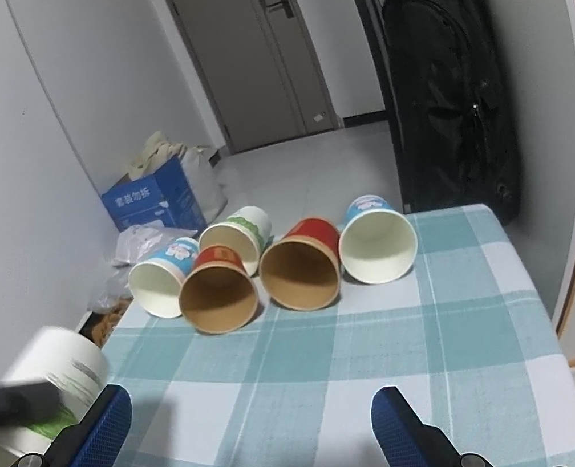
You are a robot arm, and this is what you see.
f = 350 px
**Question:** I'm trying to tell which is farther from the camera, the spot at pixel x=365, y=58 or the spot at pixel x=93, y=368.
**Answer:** spot at pixel x=365, y=58

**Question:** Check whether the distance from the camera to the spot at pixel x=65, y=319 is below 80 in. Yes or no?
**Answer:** yes

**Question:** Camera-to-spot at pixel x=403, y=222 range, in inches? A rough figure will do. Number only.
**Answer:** 11

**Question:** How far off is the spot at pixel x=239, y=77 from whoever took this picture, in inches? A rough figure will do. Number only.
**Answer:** 91

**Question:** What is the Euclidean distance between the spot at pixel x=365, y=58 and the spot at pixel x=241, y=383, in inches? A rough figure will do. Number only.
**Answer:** 93

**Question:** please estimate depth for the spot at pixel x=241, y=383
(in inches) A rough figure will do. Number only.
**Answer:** 10

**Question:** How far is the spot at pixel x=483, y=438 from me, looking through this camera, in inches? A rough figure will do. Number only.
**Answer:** 6

